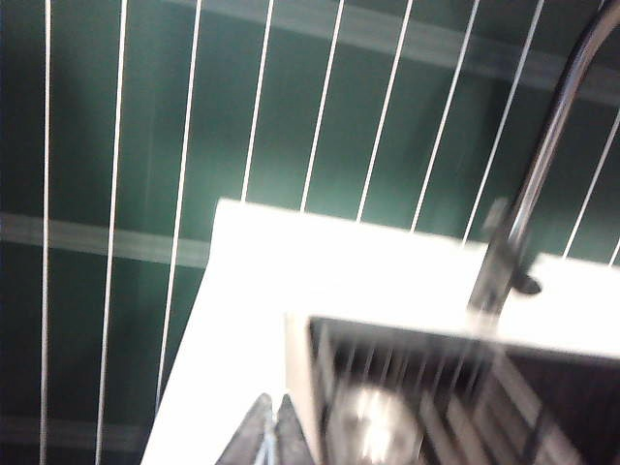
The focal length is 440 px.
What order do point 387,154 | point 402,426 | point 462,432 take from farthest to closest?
point 387,154 > point 462,432 > point 402,426

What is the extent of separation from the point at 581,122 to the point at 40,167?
678 mm

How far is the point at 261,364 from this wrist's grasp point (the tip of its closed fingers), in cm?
28.1

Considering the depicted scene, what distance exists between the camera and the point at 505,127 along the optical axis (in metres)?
0.565

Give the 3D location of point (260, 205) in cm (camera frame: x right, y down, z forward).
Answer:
(-7.6, -3.6, 56.9)

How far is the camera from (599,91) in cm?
56.1

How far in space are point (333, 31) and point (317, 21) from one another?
0.021 m

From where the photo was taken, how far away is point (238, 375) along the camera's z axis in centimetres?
34.6

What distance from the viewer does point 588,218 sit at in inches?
24.40

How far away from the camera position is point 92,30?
1.590 ft

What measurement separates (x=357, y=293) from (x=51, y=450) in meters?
0.524

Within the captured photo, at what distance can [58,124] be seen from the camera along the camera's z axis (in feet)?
1.683

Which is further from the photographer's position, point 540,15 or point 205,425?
point 540,15

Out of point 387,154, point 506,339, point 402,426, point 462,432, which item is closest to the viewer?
point 402,426

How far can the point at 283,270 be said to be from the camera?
21.53 inches

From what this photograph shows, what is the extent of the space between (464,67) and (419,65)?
0.055m

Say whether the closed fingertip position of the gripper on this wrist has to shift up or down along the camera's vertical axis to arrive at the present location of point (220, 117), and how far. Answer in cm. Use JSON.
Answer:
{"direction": "up", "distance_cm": 17.7}

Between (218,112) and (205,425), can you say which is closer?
(205,425)

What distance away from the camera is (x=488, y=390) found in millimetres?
480

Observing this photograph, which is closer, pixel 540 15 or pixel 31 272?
pixel 540 15

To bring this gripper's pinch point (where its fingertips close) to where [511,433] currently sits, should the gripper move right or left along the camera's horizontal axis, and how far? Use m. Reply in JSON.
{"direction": "right", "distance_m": 0.196}

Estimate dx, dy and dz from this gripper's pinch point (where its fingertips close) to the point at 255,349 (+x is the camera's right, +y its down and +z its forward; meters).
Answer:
(-0.045, 0.063, 0.287)

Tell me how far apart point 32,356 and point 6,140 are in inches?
11.43

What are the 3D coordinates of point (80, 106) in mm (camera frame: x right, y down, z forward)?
(-273, -147, 509)

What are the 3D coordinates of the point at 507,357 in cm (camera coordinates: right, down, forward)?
(21.6, 14.2, 50.5)

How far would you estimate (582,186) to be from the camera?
603 millimetres

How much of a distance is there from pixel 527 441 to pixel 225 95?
0.478 m
